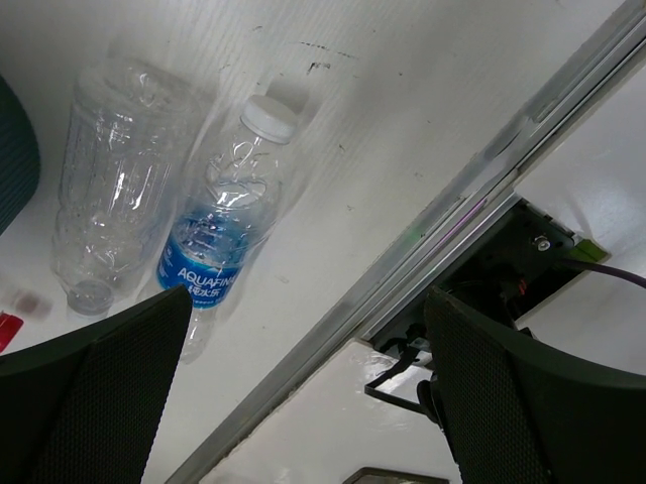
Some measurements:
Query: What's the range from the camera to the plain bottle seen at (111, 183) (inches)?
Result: 8.5 in
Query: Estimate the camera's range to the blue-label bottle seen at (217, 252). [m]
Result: 0.261 m
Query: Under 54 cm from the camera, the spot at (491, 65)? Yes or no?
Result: yes
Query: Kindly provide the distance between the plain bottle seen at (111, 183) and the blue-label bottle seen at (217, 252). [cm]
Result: 7.6 cm
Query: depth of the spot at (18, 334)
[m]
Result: 0.386 m
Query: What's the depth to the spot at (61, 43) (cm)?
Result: 22.9 cm
